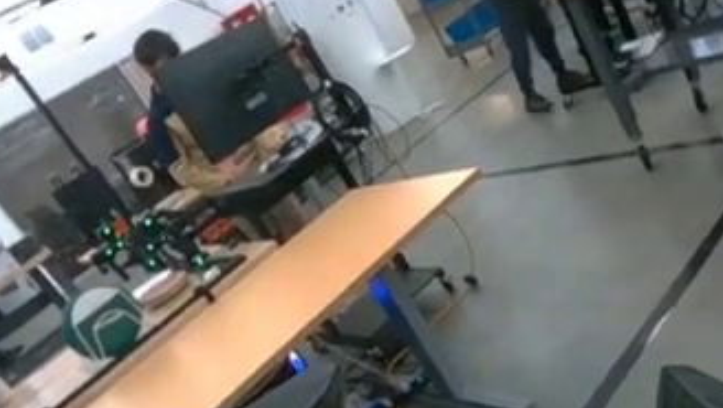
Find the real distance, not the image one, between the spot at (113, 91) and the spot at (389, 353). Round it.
2.6 metres
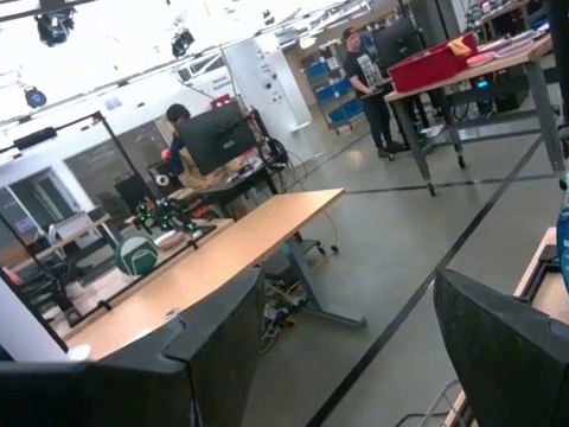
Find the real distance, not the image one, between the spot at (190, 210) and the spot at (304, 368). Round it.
1.5 metres
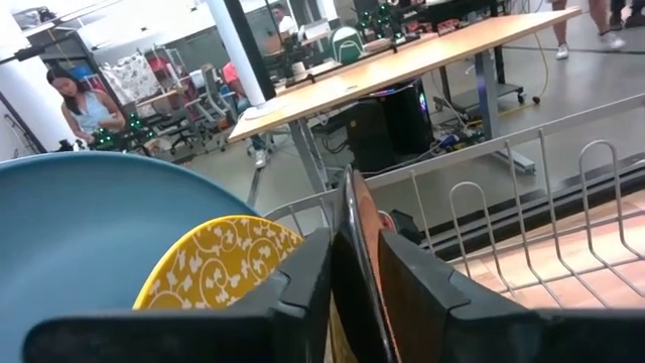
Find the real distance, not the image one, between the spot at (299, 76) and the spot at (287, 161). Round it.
1.1 metres
